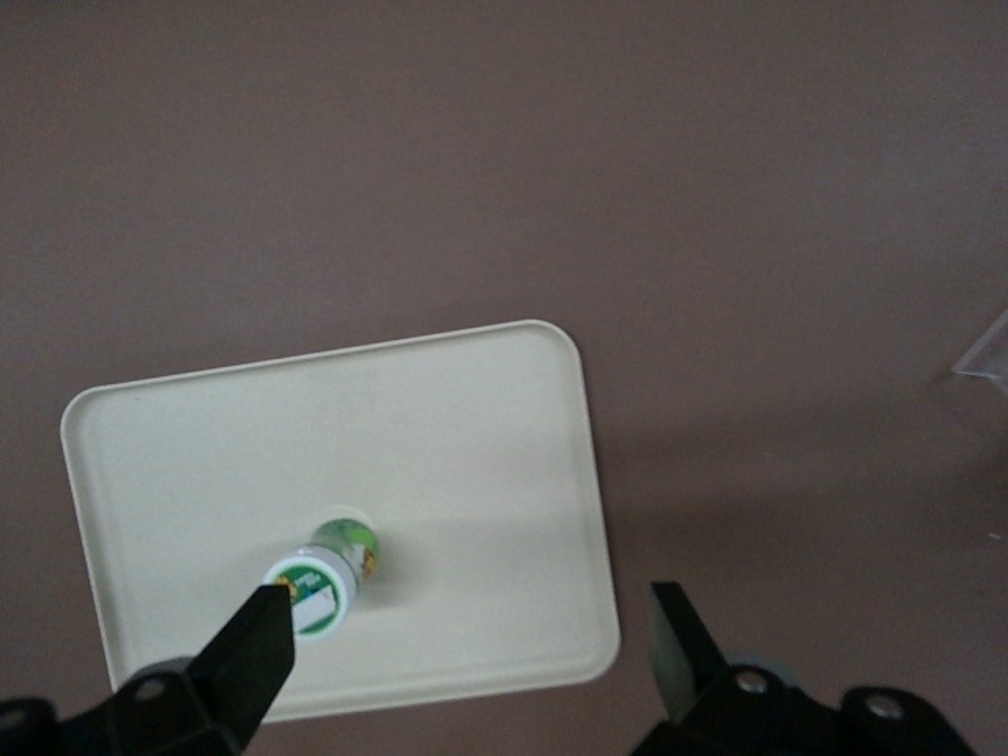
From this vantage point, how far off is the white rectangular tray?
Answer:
440 mm
